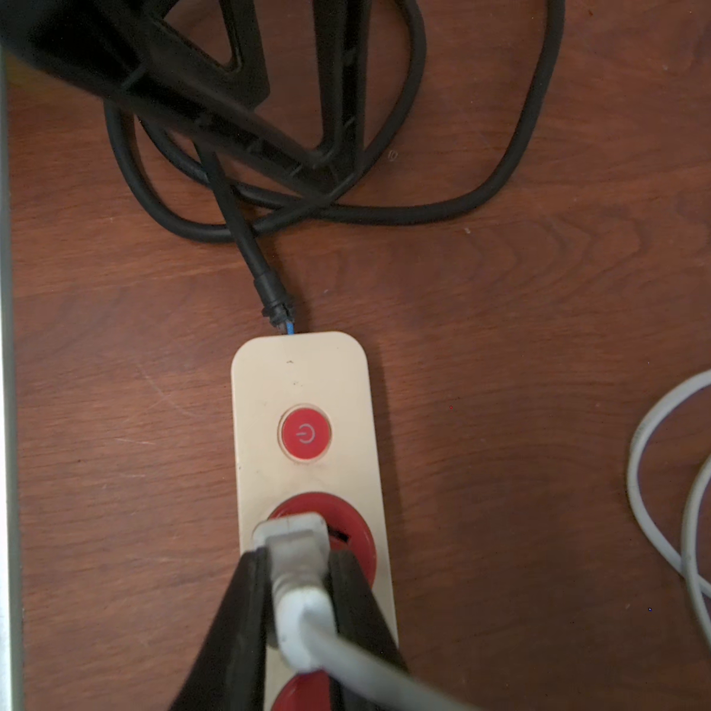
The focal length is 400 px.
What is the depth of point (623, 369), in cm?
16.2
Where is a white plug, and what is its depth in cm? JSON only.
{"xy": [294, 576], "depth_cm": 7.7}
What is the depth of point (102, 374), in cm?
15.5
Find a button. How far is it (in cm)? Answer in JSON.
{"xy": [306, 431], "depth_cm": 12.5}
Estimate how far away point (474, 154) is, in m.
0.17
